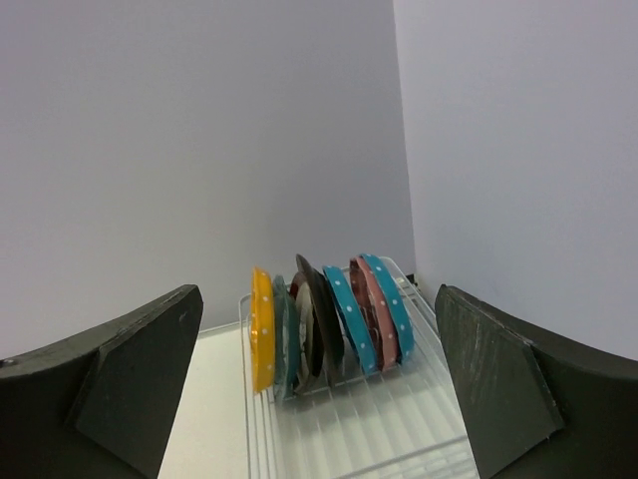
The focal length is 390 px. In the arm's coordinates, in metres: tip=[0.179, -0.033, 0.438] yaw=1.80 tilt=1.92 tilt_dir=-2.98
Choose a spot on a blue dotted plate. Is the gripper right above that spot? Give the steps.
Blue dotted plate: at (394, 309)
Spot straight below the gripper: below the picture
Error right in the picture ≈ 0.055 m
Error up in the picture ≈ 0.325 m
Picture right, in the arm's axes = (cos(yaw), sin(yaw)) = (cos(1.80), sin(1.80)) = (-0.227, 0.974)
Picture up, in the arm's axes = (-sin(yaw), cos(yaw)) = (-0.974, -0.227)
Move = error right × picture right + error up × picture up = 0.055 × (-0.227, 0.974) + 0.325 × (-0.974, -0.227) = (-0.329, -0.020) m
New position = tip + move = (0.179, -0.033) + (-0.329, -0.020) = (-0.150, -0.053) m
Length of the move = √((-0.329)² + (-0.020)²) = 0.330 m
Lined up (within 0.02 m)? 0.330 ≥ 0.02, so no
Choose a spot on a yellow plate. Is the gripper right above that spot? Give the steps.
Yellow plate: at (261, 329)
Spot straight below the gripper: below the picture
Error right in the picture ≈ -0.124 m
Error up in the picture ≈ 0.277 m
Picture right, in the arm's axes = (cos(yaw), sin(yaw)) = (cos(1.80), sin(1.80)) = (-0.227, 0.974)
Picture up, in the arm's axes = (-sin(yaw), cos(yaw)) = (-0.974, -0.227)
Move = error right × picture right + error up × picture up = -0.124 × (-0.227, 0.974) + 0.277 × (-0.974, -0.227) = (-0.242, -0.184) m
New position = tip + move = (0.179, -0.033) + (-0.242, -0.184) = (-0.063, -0.217) m
Length of the move = √((-0.242)² + (-0.184)²) = 0.304 m
Lined up (within 0.02 m)? 0.304 ≥ 0.02, so no
